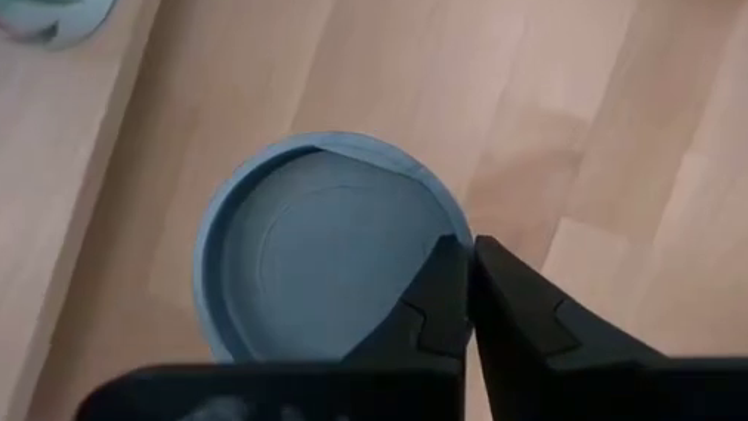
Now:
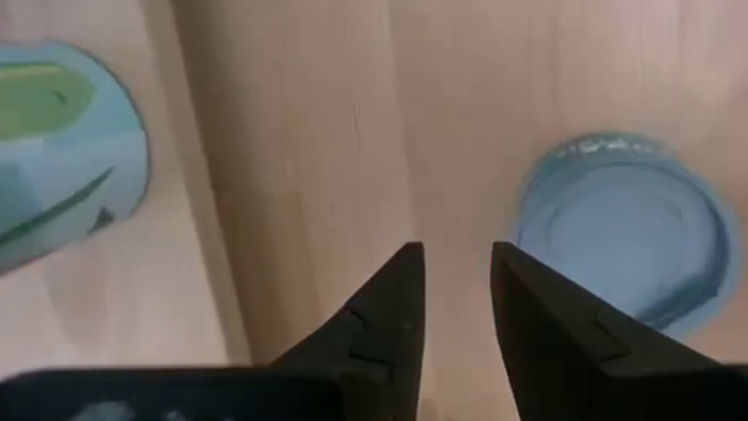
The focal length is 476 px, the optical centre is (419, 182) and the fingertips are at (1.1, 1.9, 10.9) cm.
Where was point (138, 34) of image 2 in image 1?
out of view
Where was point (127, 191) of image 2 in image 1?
[81, 23]
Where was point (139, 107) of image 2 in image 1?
out of view
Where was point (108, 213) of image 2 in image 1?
[56, 30]
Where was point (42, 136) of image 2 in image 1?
out of view
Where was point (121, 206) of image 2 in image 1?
[69, 32]
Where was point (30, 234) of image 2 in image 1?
out of view
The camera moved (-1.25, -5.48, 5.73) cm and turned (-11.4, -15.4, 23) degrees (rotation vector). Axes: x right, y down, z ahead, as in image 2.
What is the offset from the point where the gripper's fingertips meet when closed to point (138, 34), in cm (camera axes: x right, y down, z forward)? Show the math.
In image 1: out of view, so can't triangulate
Depth ≈ 14.5 cm
Right of the camera = (x − centre x) × depth / focal length = (138 − 419) × 14.5 / 476 = -8.6 cm
Down from the camera = (y − centre y) × depth / focal length = (34 − 182) × 14.5 / 476 = -4.5 cm
From the fingertips = (right, down, depth) − fingertips = (-8.6, -4.5, 14.5) − (1.1, 1.9, 10.9) = (-9.7, -6.4, 3.6) cm
Between the fingers? no
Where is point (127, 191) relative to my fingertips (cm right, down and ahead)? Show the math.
In image 1: (81, 23)
Lens distortion: small
Corrected for the turn = (81, 23) rotated by (11.4, 15.4, -23) degrees = (184, 57)
Shift in y = 57 − 191 = -134 px
Pixels from centre = 57 − 182 = -125 px
Depth = (focal length × move down − pixels from centre × move ahead) / shift = (476 × (-5.48) − (-125) × 5.73) / (-134) = (-2608.48 − (-716.25)) / (-134) = -1892.23 / (-134) = 14.1 cm
Right of the camera = (x − centre x) × depth / focal length = (127 − 419) × 14.1 / 476 = -8.6 cm
Down from the camera = (y − centre y) × depth / focal length = (191 − 182) × 14.1 / 476 = 0.3 cm
From the fingertips = (right, down, depth) − fingertips = (-8.6, 0.3, 14.1) − (1.1, 1.9, 10.9) = (-9.7, -1.6, 3.2) cm
Between the fingers? no
